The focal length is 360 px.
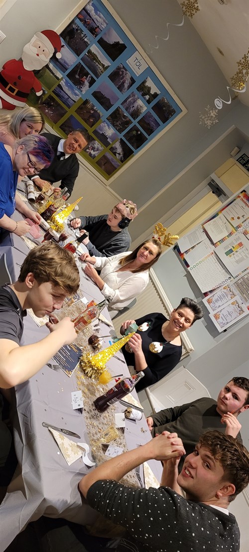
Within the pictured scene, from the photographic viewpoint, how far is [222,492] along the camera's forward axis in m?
1.31

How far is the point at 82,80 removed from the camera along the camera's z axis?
4.21 meters

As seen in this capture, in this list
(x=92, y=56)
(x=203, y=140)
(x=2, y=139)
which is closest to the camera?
(x=2, y=139)

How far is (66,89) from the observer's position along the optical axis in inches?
166

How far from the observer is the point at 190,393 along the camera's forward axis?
387 cm

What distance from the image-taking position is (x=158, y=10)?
4000 millimetres

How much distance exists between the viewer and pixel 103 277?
10.8ft

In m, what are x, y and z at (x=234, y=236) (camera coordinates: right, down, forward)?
(1.32, -0.47, 4.32)

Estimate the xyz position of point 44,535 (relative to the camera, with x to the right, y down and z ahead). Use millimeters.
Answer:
(-277, 899, 1248)

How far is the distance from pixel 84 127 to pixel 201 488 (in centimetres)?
422

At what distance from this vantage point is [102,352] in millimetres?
1980

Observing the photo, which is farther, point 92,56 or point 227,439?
point 92,56

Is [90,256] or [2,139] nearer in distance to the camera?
[2,139]

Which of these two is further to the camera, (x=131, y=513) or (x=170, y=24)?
(x=170, y=24)

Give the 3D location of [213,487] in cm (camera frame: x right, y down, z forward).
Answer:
(32, 77, 131)

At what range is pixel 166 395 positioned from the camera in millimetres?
3990

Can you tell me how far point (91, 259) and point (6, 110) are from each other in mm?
2091

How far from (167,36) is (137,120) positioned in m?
0.96

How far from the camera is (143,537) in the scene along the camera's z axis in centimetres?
116

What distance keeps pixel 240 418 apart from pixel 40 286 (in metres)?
2.75

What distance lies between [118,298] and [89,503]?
195cm

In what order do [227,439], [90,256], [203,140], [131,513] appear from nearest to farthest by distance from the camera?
[131,513] → [227,439] → [90,256] → [203,140]

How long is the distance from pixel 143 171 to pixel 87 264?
2.50 metres
